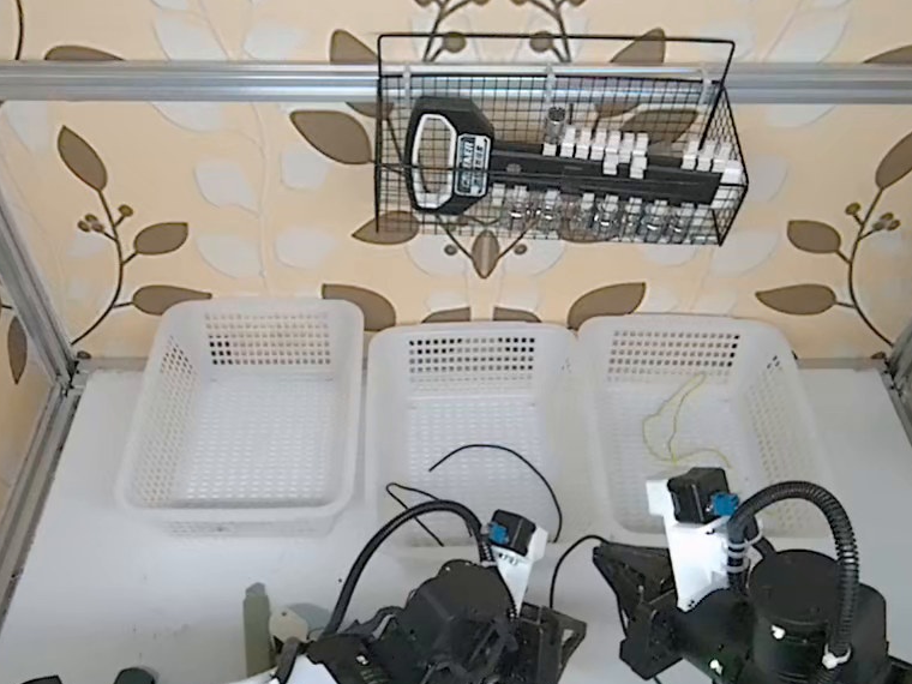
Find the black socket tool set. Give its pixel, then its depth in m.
(455, 161), 0.856 m
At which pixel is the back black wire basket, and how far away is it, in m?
(480, 138), 0.834 m
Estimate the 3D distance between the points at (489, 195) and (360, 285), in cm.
31.8
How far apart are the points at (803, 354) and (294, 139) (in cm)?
75.4
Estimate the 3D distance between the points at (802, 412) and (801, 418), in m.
0.009
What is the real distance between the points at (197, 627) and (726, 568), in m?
0.60
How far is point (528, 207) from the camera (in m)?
0.89
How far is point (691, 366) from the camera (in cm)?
116.2
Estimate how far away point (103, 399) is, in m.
1.21
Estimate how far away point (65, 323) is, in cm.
121.9
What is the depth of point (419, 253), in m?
1.12
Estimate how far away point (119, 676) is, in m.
0.92
